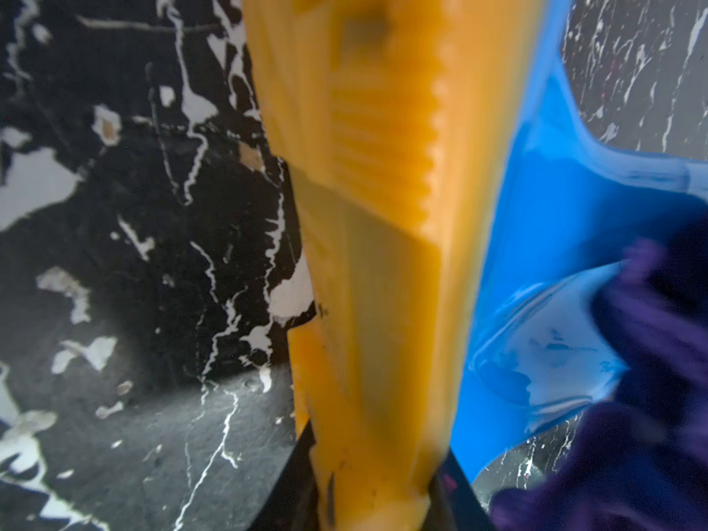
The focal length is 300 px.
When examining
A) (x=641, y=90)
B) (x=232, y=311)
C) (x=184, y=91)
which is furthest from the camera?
(x=641, y=90)

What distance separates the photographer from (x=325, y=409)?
0.277 ft

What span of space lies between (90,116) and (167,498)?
117 mm

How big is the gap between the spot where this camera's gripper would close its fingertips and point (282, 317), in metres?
0.046

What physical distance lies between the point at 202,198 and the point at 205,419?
72 millimetres

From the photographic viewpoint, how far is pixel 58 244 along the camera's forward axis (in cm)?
7.8

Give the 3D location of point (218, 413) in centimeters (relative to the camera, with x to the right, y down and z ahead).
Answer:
(-4.8, 5.0, 11.0)

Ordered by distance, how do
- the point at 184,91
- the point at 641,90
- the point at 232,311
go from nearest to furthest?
1. the point at 184,91
2. the point at 232,311
3. the point at 641,90

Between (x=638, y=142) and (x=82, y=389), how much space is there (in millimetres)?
299

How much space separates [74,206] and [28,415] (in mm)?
56

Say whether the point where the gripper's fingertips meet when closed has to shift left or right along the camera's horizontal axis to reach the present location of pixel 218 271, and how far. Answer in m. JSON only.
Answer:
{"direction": "left", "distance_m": 0.048}

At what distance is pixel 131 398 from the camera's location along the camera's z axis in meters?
0.096

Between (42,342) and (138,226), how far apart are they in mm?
37

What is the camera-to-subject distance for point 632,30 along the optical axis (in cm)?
14.8

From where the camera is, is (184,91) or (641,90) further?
(641,90)

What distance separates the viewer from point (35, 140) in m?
0.071

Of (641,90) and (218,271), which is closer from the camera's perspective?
(218,271)

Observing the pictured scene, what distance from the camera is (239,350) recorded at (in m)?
0.106

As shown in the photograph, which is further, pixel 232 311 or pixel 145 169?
pixel 232 311

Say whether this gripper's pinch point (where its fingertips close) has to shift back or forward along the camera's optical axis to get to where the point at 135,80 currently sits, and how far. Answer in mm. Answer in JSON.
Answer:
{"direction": "back", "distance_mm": 21}

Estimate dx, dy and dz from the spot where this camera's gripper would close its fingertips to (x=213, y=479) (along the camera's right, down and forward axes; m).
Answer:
(-0.058, 0.027, 0.021)

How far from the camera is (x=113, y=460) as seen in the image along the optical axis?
9.9cm

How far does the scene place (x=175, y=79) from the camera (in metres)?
0.078

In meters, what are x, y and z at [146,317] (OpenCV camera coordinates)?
(-0.061, 0.014, 0.091)

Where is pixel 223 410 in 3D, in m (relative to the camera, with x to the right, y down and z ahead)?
(-0.046, 0.049, 0.110)

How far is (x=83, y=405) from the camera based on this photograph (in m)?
0.091
